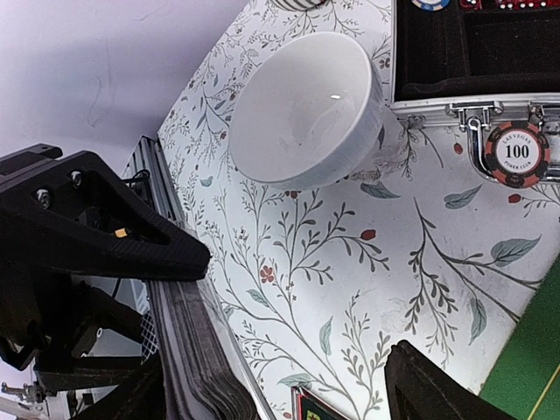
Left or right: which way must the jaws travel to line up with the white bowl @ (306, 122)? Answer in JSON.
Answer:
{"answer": "right"}
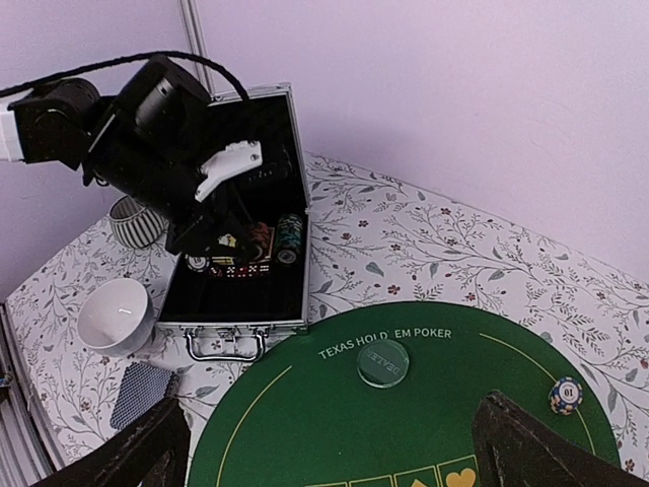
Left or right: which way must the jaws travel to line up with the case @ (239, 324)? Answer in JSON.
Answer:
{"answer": "left"}
